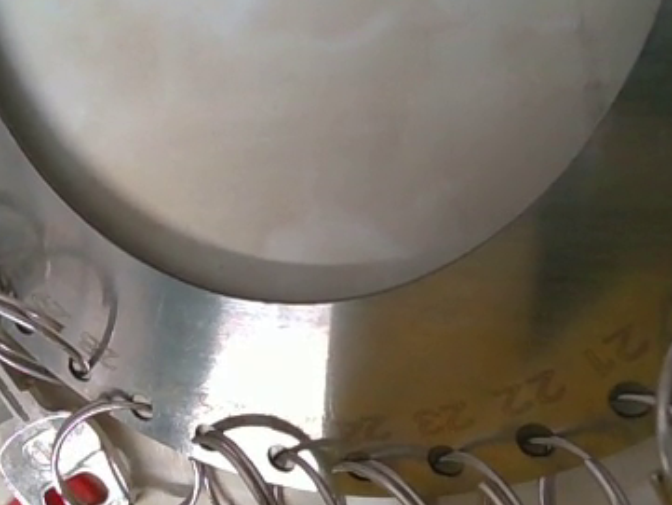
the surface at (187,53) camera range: 9.1 cm
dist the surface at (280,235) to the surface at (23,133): 4.3 cm
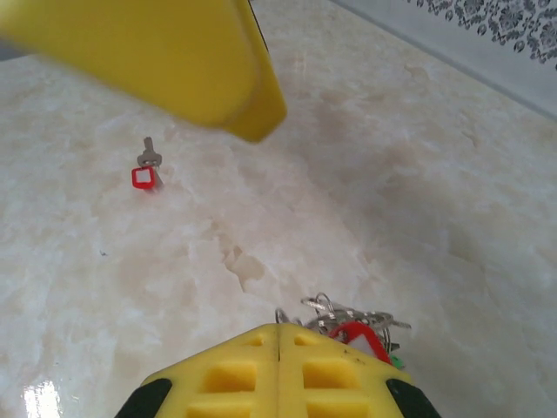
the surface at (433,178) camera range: 36.3 cm
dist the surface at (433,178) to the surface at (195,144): 26.8 cm
